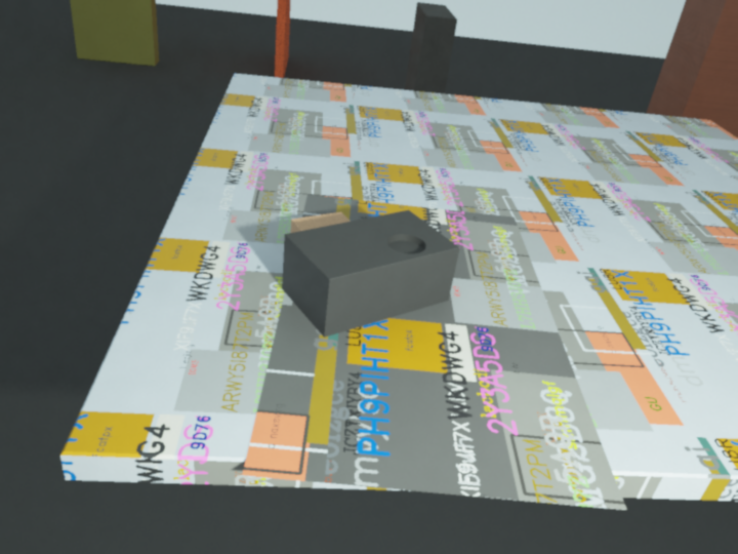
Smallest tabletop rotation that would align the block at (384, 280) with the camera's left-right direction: 33°
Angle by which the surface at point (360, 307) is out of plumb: 0°
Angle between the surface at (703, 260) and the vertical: 90°
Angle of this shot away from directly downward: 58°
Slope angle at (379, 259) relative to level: 0°
